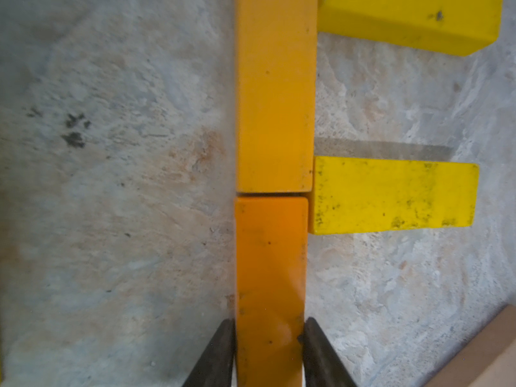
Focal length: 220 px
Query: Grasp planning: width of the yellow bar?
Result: About 0.029 m
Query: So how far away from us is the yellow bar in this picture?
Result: About 0.094 m
